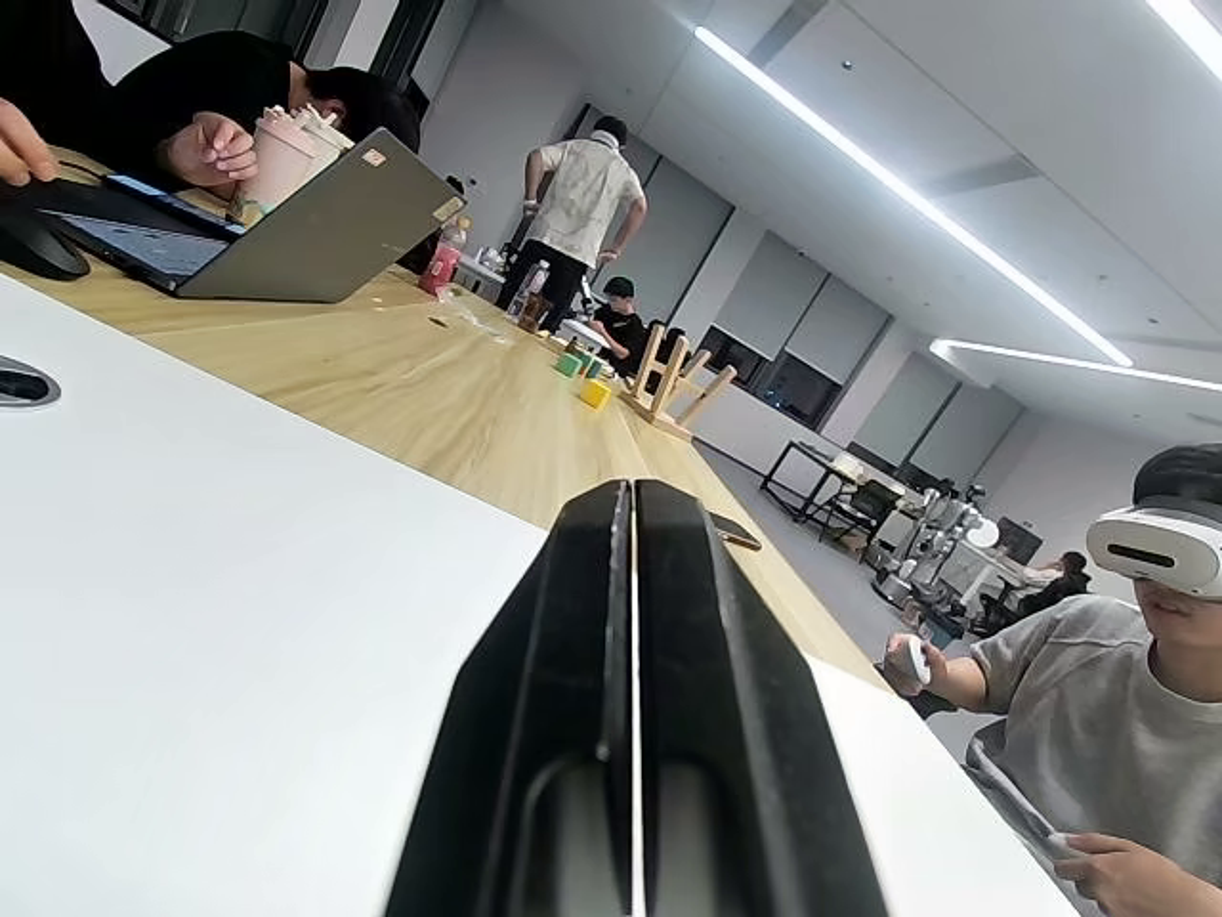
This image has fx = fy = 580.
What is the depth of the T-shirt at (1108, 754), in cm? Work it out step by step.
Real span ≈ 22.5 cm
Endpoints: (1043, 814), (1175, 695)
Span in pixels = sqrt((1175 - 1043)^2 + (814 - 695)^2) = 178 px
Distance = focal length * real span / span in pixels = 580 * 22.5 / 178 = 73.3 cm
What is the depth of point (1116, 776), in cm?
73.0
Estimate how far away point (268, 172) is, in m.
0.944
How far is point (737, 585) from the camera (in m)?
0.070
